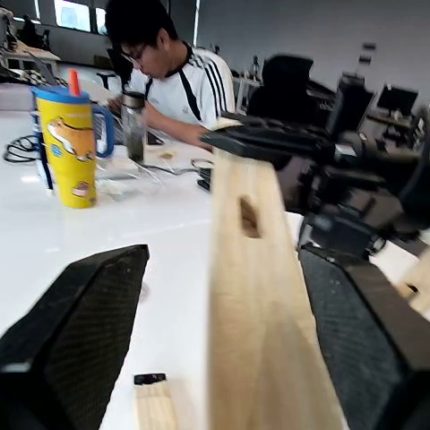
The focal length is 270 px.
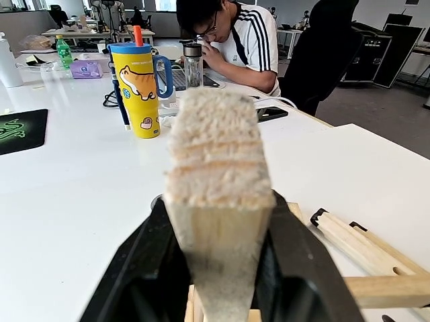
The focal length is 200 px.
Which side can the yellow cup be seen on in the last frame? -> left
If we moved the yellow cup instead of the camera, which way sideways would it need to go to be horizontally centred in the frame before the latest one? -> right
